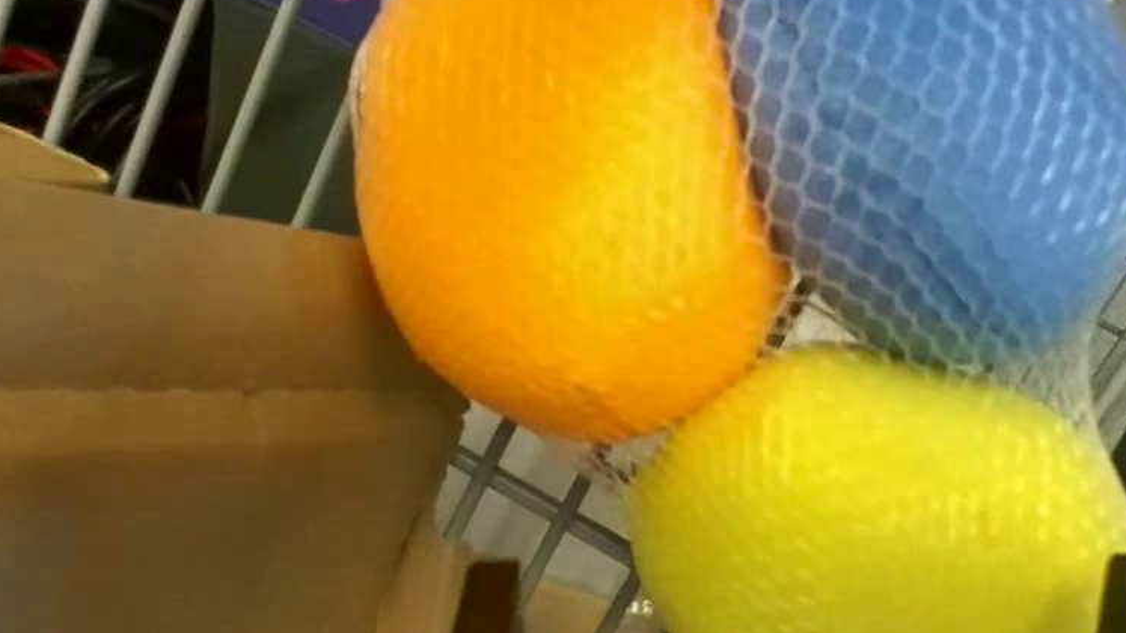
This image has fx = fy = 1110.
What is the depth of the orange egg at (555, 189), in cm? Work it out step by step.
Physical size ≈ 6.3 cm
Endpoints: (364, 239), (740, 142)
Apparent size = √((740 - 364)² + (239 - 142)²) = 388 px
Distance from the camera = focal length · physical size / apparent size = 1110 · 6.3 / 388 = 18.0 cm
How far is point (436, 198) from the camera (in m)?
0.17
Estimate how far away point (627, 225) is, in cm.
16.4
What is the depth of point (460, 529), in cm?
24.5
